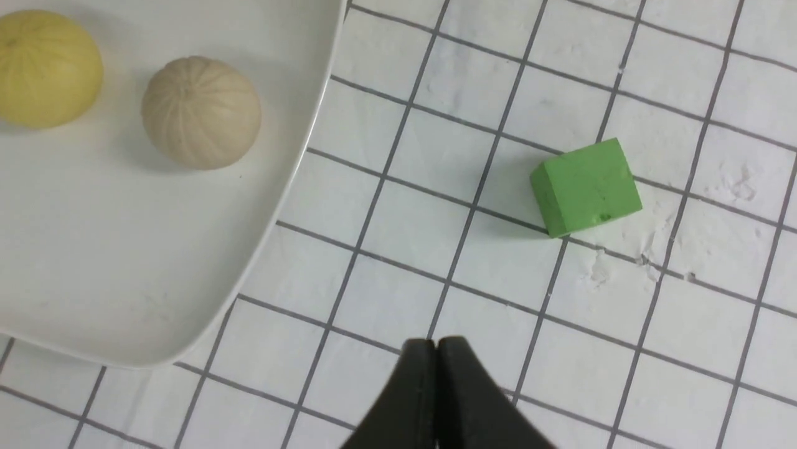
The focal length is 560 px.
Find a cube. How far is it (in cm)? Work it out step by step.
Pixel: (584, 186)
Edge pixels: (537, 204), (631, 172)
Apparent size = √((631 − 537)² + (204 − 172)²) = 99 px
Real size ≈ 4.6 cm
Depth = focal length × real size / apparent size = 560 × 4.6 / 99 = 26.0 cm
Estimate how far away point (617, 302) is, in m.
0.28
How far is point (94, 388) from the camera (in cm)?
28.1
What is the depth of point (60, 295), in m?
0.28
